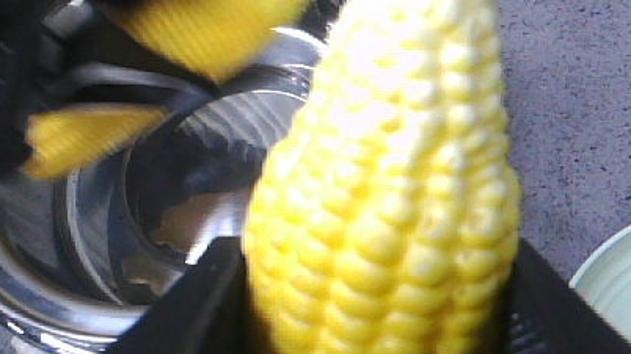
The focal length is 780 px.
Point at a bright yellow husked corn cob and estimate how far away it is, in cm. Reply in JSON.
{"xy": [385, 204], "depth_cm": 9.5}
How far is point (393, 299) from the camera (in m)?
0.096
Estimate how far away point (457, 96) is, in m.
0.096
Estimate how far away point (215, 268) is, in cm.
10.2
